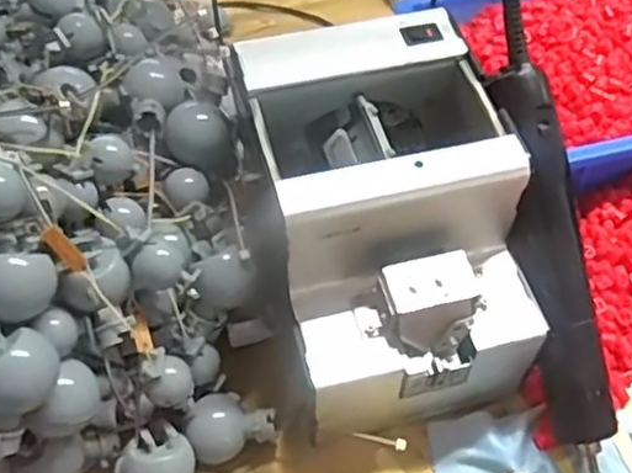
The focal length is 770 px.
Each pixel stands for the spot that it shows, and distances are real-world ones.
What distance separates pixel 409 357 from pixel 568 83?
0.244m

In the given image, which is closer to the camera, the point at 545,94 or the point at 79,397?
the point at 79,397

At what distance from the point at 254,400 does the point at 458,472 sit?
4.86 inches

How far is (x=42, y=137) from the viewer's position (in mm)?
365

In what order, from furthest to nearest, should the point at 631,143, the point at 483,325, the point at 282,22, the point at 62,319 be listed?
1. the point at 282,22
2. the point at 631,143
3. the point at 483,325
4. the point at 62,319

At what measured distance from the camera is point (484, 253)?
16.22 inches

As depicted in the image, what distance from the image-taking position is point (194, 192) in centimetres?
41.9

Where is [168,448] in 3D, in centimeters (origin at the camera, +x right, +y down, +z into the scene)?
(-7.4, 10.6, 38.6)

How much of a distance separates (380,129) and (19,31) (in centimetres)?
22.0

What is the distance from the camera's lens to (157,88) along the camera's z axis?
44.0cm

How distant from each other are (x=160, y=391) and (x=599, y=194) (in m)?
0.310

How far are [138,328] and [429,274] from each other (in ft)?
0.475

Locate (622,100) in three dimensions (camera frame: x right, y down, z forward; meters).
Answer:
(0.202, -0.089, 0.500)

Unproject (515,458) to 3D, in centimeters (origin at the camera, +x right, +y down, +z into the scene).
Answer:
(10.8, 12.1, 41.5)

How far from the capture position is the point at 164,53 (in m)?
0.513

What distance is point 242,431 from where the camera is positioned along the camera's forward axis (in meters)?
0.411

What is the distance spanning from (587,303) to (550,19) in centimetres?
24.2

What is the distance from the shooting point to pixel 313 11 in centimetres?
67.3

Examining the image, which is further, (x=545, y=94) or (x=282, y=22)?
(x=282, y=22)

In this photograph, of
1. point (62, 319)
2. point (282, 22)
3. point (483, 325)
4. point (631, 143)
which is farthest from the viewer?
point (282, 22)

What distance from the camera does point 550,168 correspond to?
0.402 metres

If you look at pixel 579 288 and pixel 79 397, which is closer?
pixel 79 397

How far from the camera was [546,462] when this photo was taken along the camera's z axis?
418 mm
